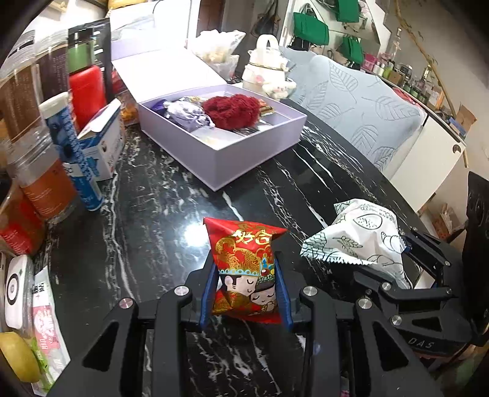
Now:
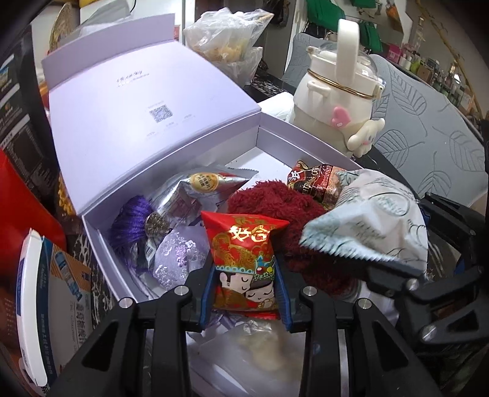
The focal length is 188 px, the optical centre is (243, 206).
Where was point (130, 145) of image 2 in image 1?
[165, 86]
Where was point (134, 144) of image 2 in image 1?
[166, 86]
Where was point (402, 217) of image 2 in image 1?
moved
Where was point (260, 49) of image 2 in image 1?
[237, 56]
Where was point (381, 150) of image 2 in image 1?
[321, 118]
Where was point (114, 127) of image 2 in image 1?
[157, 80]
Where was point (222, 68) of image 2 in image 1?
[210, 66]
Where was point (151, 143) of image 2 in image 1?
[174, 86]
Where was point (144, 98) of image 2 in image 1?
[170, 72]
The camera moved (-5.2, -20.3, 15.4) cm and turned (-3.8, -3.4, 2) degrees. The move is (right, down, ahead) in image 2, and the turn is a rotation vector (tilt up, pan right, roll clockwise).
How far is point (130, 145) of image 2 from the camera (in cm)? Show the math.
Same point in image 1: (165, 86)
Lens distortion: too large to triangulate
Estimated depth ~ 13.4 cm
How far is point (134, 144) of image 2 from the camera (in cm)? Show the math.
Same point in image 1: (166, 86)
Lens distortion: too large to triangulate
Estimated depth ~ 13.6 cm
